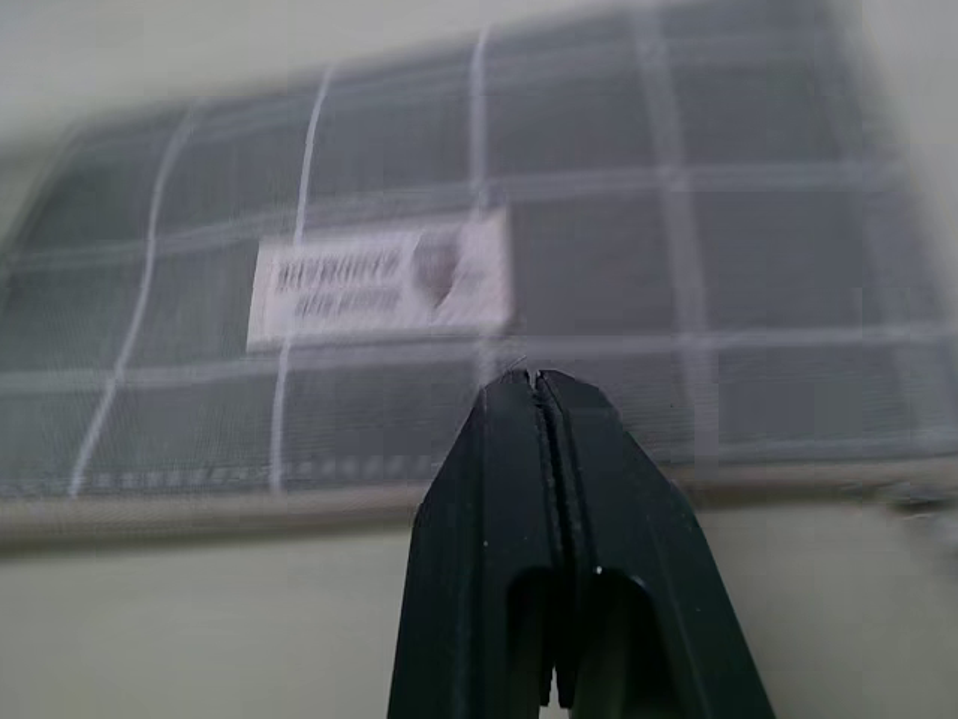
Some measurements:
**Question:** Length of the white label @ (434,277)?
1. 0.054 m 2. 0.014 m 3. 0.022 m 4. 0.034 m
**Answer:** 1

